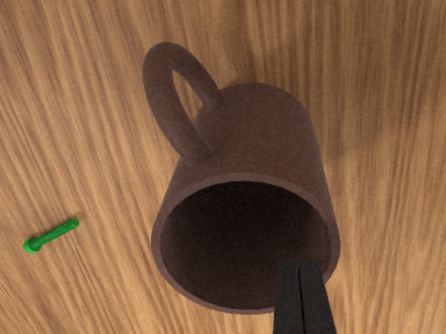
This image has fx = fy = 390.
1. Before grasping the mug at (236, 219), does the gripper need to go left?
yes
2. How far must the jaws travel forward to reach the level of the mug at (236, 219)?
2.4 inches from the fingertips.
